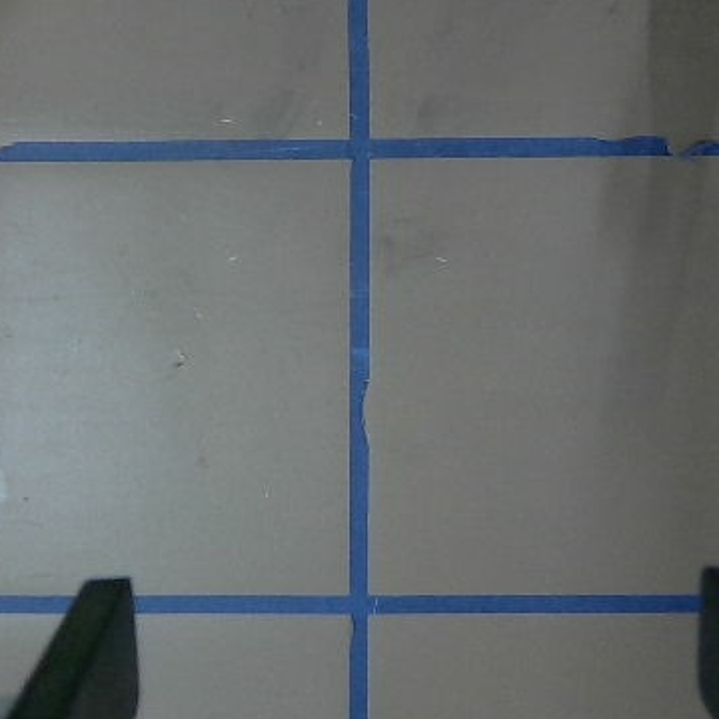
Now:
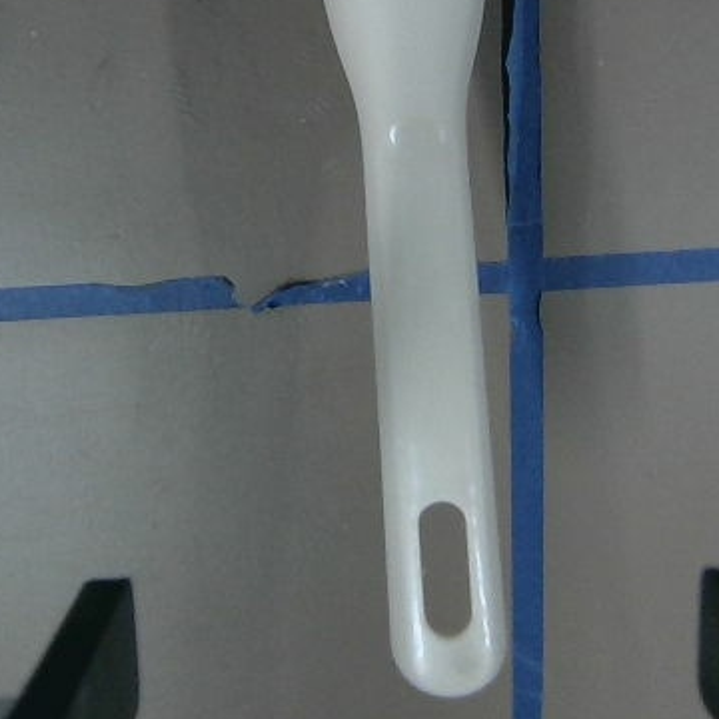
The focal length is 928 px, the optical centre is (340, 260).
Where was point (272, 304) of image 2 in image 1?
[691, 154]
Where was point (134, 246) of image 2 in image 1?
[614, 116]
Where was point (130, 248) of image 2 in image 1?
[611, 117]
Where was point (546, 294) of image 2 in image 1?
out of view
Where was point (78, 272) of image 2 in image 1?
[579, 130]
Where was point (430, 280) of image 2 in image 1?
out of view
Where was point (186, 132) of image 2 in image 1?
[651, 51]
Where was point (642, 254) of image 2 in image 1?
out of view
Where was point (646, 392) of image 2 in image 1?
out of view
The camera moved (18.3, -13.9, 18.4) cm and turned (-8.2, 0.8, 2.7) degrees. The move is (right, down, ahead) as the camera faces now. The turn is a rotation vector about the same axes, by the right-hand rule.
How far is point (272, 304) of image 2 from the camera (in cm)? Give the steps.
In image 1: (691, 154)
Lens distortion: small
Corrected for the turn = (691, 154) rotated by (8.2, -0.8, -2.7) degrees = (677, 0)
Shift in x = 677 − 272 = 405 px
Pixels from centre = 677 − 340 = 337 px
Depth = (focal length × move right − pixels from centre × move ahead) / shift = (928 × 18.3 − 337 × 18.4) / 405 = (16982.4 − 6200.8) / 405 = 10781.6 / 405 = 26.6 cm
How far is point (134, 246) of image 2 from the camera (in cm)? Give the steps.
In image 1: (614, 116)
Lens distortion: small
Corrected for the turn = (614, 116) rotated by (8.2, -0.8, -2.7) degrees = (599, -36)
Shift in x = 599 − 134 = 465 px
Pixels from centre = 599 − 340 = 259 px
Depth = (focal length × move right − pixels from centre × move ahead) / shift = (928 × 18.3 − 259 × 18.4) / 465 = (16982.4 − 4765.6) / 465 = 12216.8 / 465 = 26.3 cm
